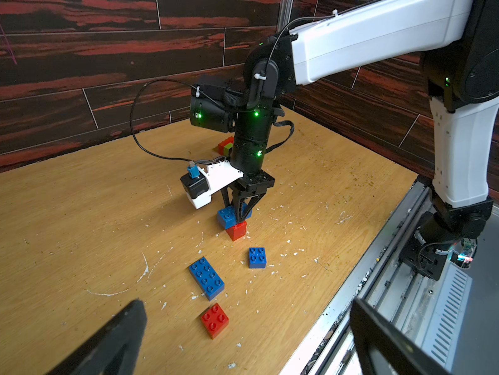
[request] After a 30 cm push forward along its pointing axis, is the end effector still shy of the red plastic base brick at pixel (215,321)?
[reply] no
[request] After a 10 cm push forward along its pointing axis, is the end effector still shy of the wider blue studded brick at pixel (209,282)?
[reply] yes
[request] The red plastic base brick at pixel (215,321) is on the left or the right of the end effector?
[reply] left
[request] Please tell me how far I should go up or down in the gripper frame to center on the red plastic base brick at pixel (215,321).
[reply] down: 22.2 cm
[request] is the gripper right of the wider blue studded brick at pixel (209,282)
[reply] yes
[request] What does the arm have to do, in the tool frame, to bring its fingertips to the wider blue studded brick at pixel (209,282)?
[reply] left: 5.7 cm, down: 20.4 cm, forward: 18.9 cm
